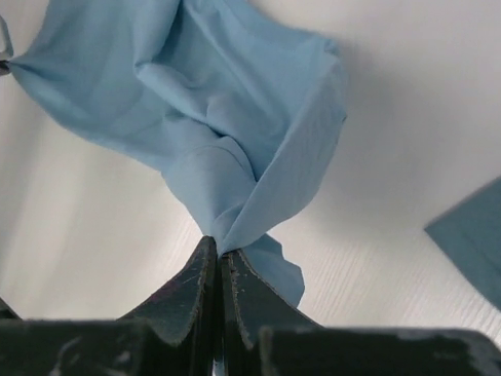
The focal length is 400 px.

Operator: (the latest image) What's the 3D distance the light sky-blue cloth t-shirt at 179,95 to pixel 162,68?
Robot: 0.047 m
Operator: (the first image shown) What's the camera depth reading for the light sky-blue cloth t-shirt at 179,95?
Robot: 0.409 m
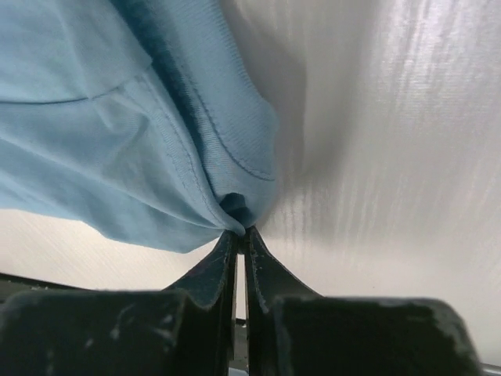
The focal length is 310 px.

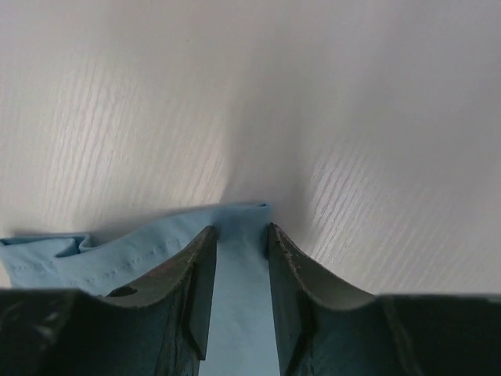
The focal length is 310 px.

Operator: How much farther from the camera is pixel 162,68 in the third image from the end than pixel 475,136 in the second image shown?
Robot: 0.341 m
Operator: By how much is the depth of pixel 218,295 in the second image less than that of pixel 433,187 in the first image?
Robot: 0.262 m
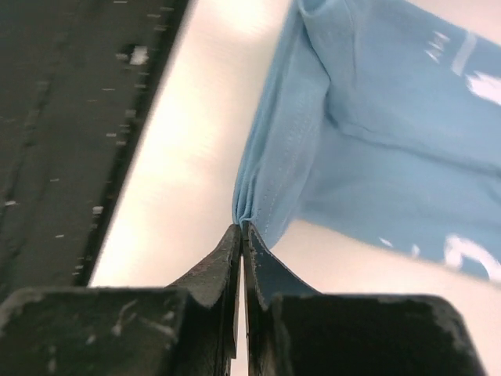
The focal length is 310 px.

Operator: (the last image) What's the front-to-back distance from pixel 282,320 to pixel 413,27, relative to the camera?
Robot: 0.248 m
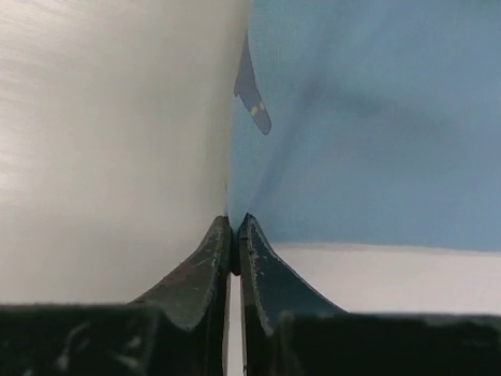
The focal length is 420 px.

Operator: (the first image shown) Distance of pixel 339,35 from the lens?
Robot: 0.372 m
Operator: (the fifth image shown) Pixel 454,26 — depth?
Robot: 0.169 m
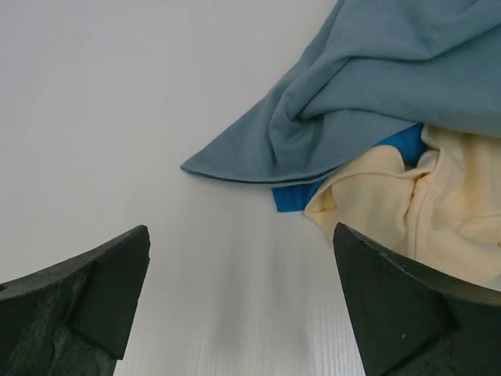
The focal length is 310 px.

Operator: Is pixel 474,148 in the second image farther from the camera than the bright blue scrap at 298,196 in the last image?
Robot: no
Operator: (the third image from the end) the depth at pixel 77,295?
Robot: 0.034 m
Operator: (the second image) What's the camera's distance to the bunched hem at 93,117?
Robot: 0.115 m
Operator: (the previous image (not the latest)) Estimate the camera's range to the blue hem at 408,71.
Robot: 0.169 m
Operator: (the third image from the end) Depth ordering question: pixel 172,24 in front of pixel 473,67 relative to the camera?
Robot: yes
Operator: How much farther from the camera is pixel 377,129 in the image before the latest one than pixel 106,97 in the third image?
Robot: 0.035 m
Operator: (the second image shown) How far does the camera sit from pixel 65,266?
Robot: 0.244 m
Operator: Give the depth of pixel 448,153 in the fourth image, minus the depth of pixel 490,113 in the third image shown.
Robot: 0.162 m
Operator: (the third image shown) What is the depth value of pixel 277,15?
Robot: 0.126 m
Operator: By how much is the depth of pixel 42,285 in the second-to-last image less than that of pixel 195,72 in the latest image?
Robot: 0.217 m
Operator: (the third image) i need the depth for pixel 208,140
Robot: 0.140 m
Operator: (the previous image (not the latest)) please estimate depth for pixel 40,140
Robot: 0.134 m
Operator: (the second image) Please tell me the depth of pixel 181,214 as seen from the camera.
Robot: 0.140 m
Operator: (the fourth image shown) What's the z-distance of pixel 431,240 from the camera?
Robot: 0.297 m
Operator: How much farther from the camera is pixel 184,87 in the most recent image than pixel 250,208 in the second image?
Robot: 0.227 m
